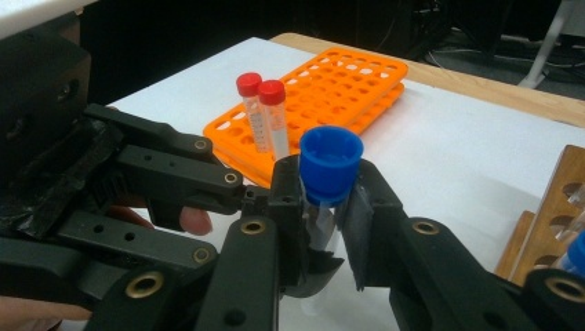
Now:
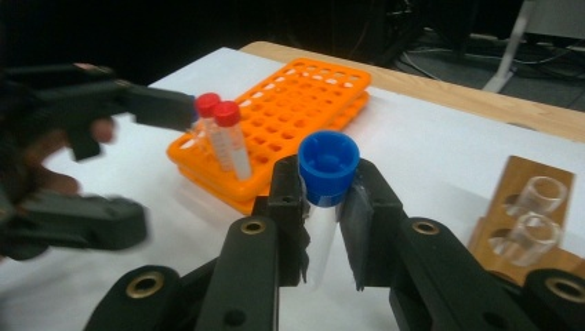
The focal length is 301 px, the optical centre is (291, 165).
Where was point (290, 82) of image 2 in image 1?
[324, 70]
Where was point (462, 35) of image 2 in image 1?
[492, 36]
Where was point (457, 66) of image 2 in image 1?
[484, 68]
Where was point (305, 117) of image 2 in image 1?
[340, 105]
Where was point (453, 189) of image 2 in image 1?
[492, 183]
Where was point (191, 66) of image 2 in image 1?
[221, 55]
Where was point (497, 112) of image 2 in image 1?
[538, 109]
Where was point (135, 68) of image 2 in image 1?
[162, 57]
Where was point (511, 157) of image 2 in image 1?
[566, 146]
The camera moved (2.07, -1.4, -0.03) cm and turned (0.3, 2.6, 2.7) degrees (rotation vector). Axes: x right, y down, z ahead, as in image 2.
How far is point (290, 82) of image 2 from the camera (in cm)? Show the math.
Match in image 1: (324, 70)
Lens distortion: small
Without the rotation = (324, 70) rotated by (-0.3, -2.6, -2.7) degrees = (306, 71)
Shift in x = 306 − 290 = 16 px
Pixels from centre = 306 − 291 = 15 px
Depth = (focal length × move right − pixels from centre × move ahead) ÷ shift = (301 × 2.07 − 15 × (-0.03)) ÷ 16 = (623.07 − (-0.45)) ÷ 16 = 623.52 ÷ 16 = 39.0 cm
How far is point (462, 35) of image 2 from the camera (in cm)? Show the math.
Match in image 1: (492, 36)
Lens distortion: small
Without the rotation = (492, 36) rotated by (-0.3, -2.6, -2.7) degrees = (466, 33)
Shift in x = 466 − 462 = 4 px, too small to triangulate
Depth ≈ 146.5 cm
